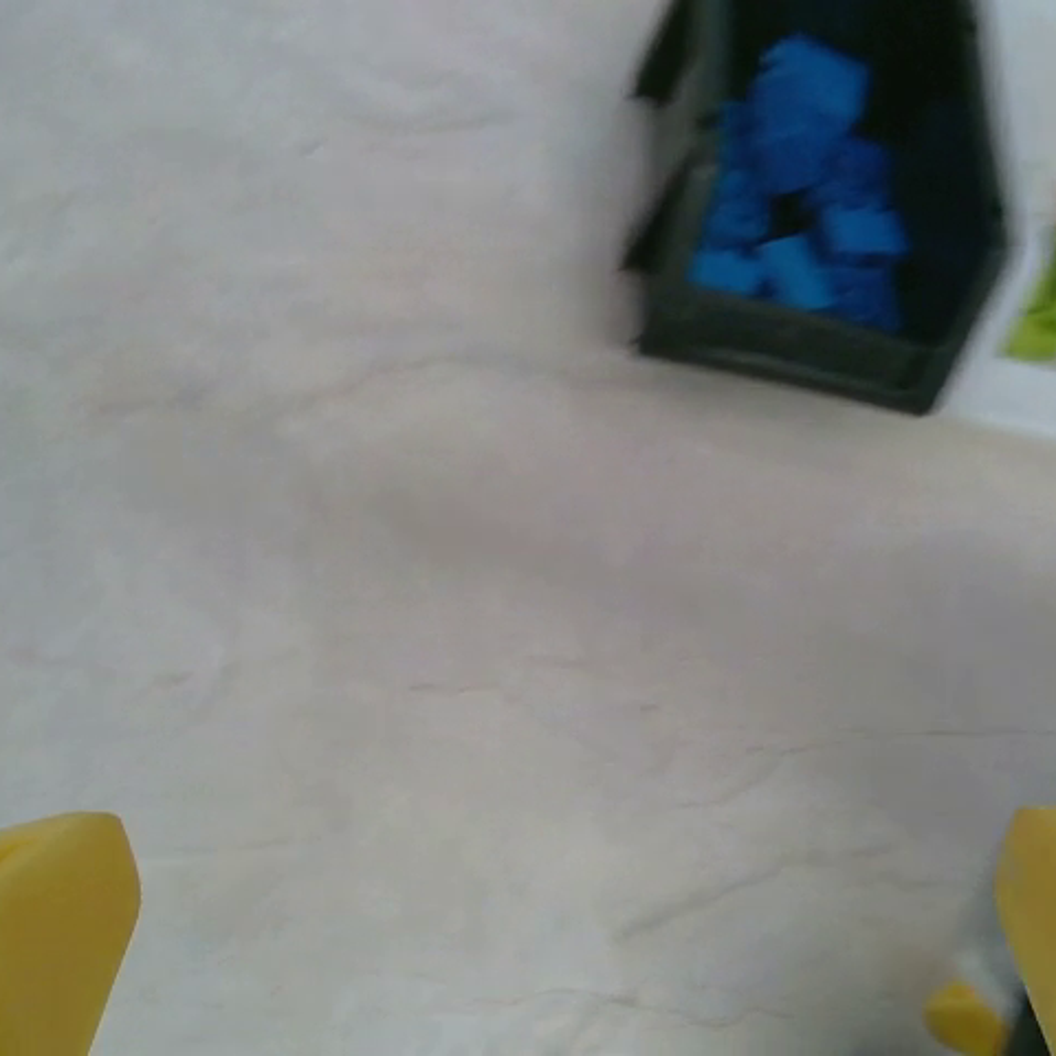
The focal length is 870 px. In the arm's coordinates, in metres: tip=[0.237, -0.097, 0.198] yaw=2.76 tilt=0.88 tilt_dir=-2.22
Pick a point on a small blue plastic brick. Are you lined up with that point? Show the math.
Small blue plastic brick: at (797, 280)
Where the gripper would land if it went straight down: (375, 872)
Error right in the image ≈ 0.137 m
Error up in the image ≈ 0.205 m
Image right, in the arm's axes = (cos(yaw), sin(yaw)) = (cos(2.76), sin(2.76)) = (-0.928, 0.372)
Image up, in the arm's axes = (-sin(yaw), cos(yaw)) = (-0.372, -0.928)
Move = error right × image right + error up × image up = 0.137 × (-0.928, 0.372) + 0.205 × (-0.372, -0.928) = (-0.203, -0.139) m
Goal = tip + move = (0.237, -0.097) + (-0.203, -0.139) = (0.034, -0.236) m
Length of the move = √((-0.203)² + (-0.139)²) = 0.246 m
Lined up (within 0.02 m)? 0.246 ≥ 0.02, so no
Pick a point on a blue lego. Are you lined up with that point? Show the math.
Blue lego: at (861, 236)
Where the gripper would land if it went straight down: (375, 872)
Error right in the image ≈ 0.167 m
Error up in the image ≈ 0.231 m
Image right, in the arm's axes = (cos(yaw), sin(yaw)) = (cos(2.76), sin(2.76)) = (-0.928, 0.372)
Image up, in the arm's axes = (-sin(yaw), cos(yaw)) = (-0.372, -0.928)
Move = error right × image right + error up × image up = 0.167 × (-0.928, 0.372) + 0.231 × (-0.372, -0.928) = (-0.241, -0.152) m
Goal = tip + move = (0.237, -0.097) + (-0.241, -0.152) = (-0.004, -0.249) m
Length of the move = √((-0.241)² + (-0.152)²) = 0.285 m
Lined up (within 0.02 m)? 0.285 ≥ 0.02, so no
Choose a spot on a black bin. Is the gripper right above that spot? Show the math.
Black bin: at (918, 45)
Where the gripper would land if it went straight down: (375, 872)
Error right in the image ≈ 0.190 m
Error up in the image ≈ 0.314 m
Image right, in the arm's axes = (cos(yaw), sin(yaw)) = (cos(2.76), sin(2.76)) = (-0.928, 0.372)
Image up, in the arm's axes = (-sin(yaw), cos(yaw)) = (-0.372, -0.928)
Move = error right × image right + error up × image up = 0.190 × (-0.928, 0.372) + 0.314 × (-0.372, -0.928) = (-0.293, -0.221) m
Goal = tip + move = (0.237, -0.097) + (-0.293, -0.221) = (-0.056, -0.318) m
Length of the move = √((-0.293)² + (-0.221)²) = 0.367 m
Lined up (within 0.02 m)? 0.367 ≥ 0.02, so no
